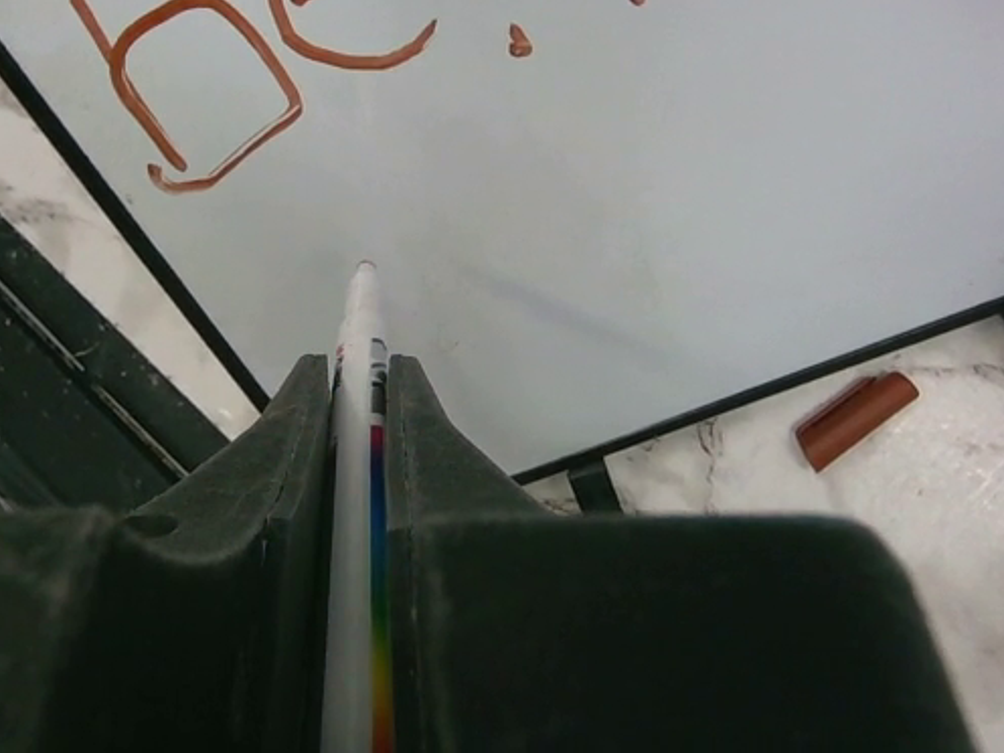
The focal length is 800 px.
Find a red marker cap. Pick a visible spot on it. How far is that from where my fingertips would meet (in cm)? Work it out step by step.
Where the fingertips would meet: at (366, 377), depth ≈ 14.9 cm
Red marker cap: at (855, 417), depth ≈ 26.0 cm
Forward = object depth - fingertip depth = 26.0 - 14.9 = 11.1 cm
Right of the fingertips ≈ 15.7 cm
Down from the fingertips ≈ 2.9 cm
Total distance = sqrt(forward^2 + right^2 + down^2) = sqrt(11.1^2 + 15.7^2 + 2.9^2) = 19.4 cm
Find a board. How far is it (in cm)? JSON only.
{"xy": [555, 247], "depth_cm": 22.7}
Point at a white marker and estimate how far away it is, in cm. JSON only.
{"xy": [357, 389], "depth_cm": 13.7}
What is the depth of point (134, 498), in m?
0.336
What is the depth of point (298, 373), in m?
0.138
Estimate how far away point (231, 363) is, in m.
0.243
